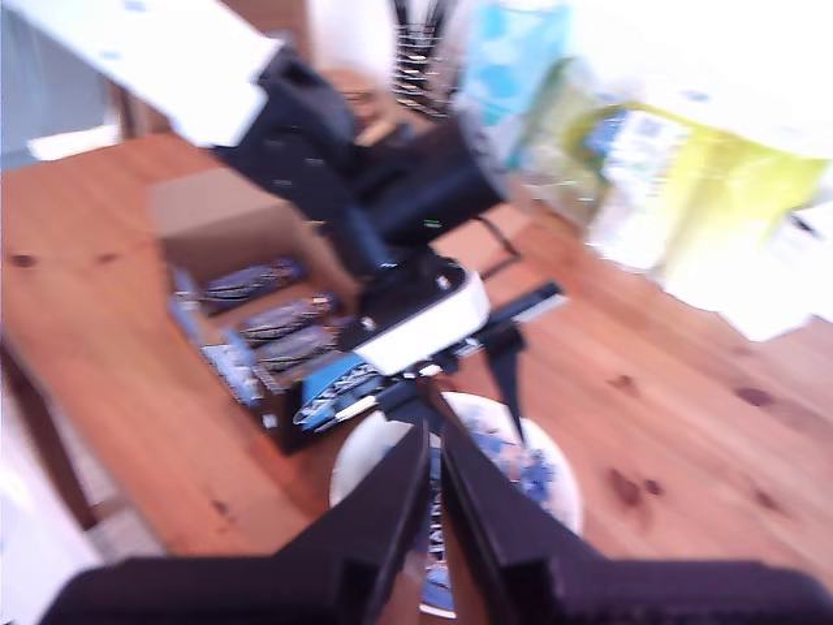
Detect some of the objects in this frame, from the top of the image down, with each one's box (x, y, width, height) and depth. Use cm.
- light blue bag: [458, 0, 113, 167]; 76.2 cm
- clear plastic bag: [521, 61, 307, 249]; 68.7 cm

